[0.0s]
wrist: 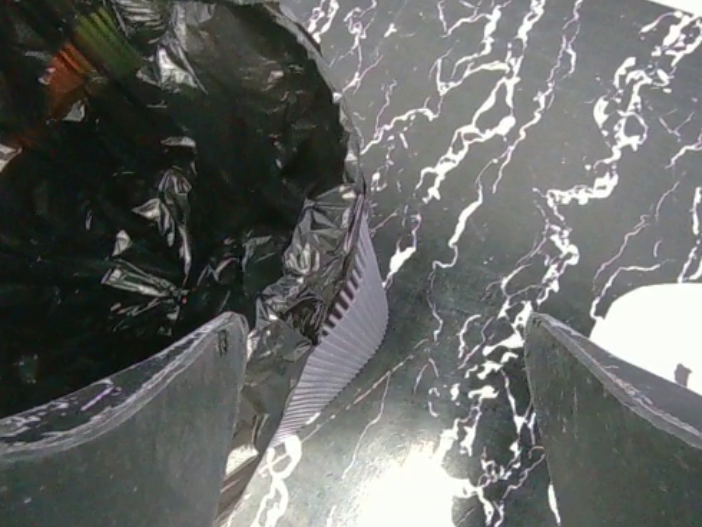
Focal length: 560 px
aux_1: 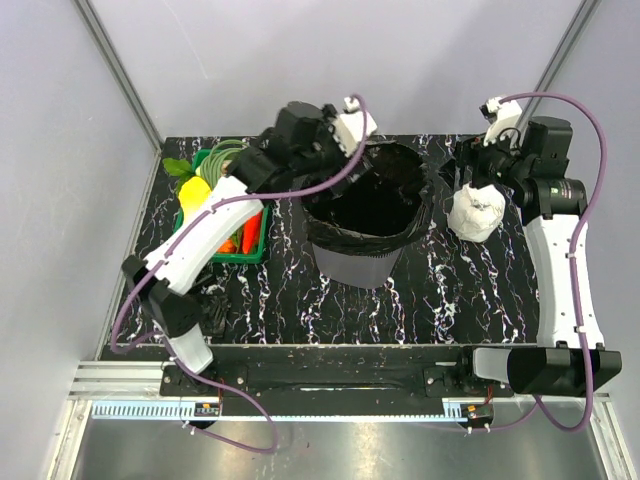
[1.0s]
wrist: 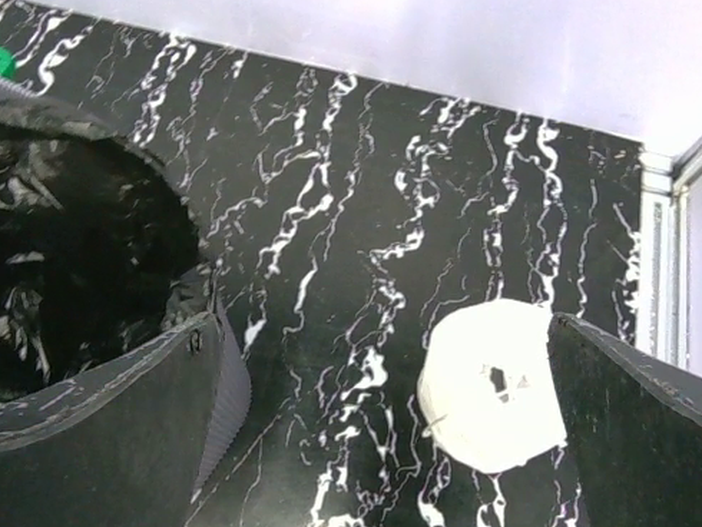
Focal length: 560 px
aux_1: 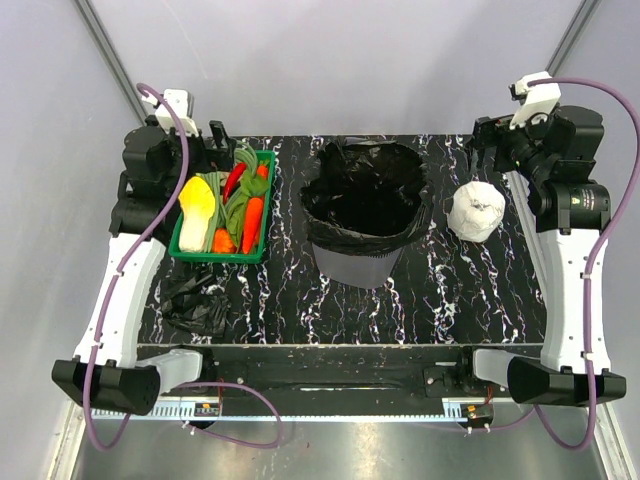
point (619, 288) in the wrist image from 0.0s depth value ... 460 mm
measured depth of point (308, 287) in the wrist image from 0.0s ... 192 mm
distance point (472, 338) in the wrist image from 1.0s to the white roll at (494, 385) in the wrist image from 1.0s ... 43 mm
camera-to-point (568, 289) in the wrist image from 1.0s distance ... 586 mm
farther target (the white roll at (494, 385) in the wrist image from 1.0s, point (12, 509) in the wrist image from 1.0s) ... the white roll at (494, 385) in the wrist image from 1.0s
